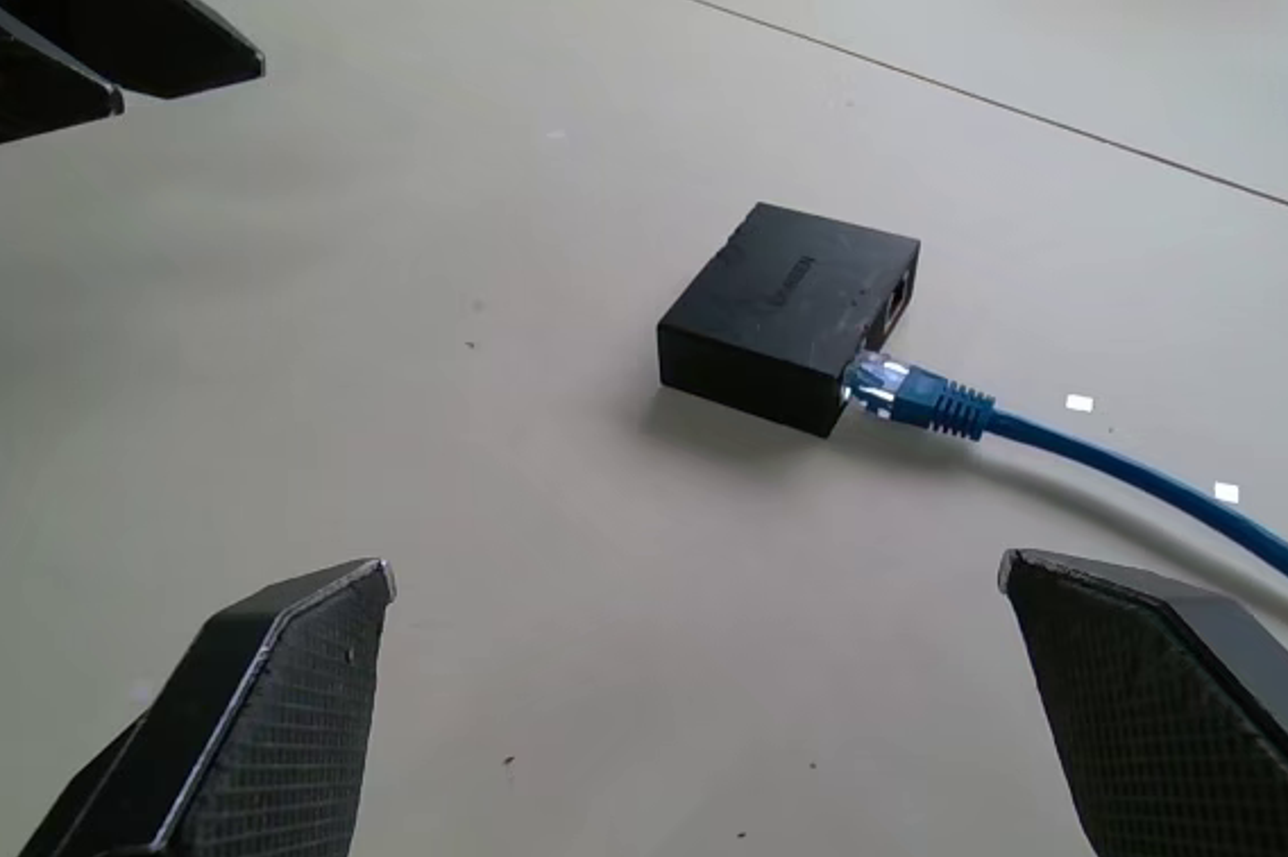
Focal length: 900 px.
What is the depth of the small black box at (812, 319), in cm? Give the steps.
True size ~ 4.6 cm
Endpoints: (692, 281), (880, 341)
Apparent size = sqrt((880 - 692)**2 + (341 - 281)**2) = 197 px
Distance from the camera = focal length * true size / apparent size = 900 * 4.6 / 197 = 21.0 cm
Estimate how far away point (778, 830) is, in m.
0.139
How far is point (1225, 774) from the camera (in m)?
0.065
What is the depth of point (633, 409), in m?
0.213
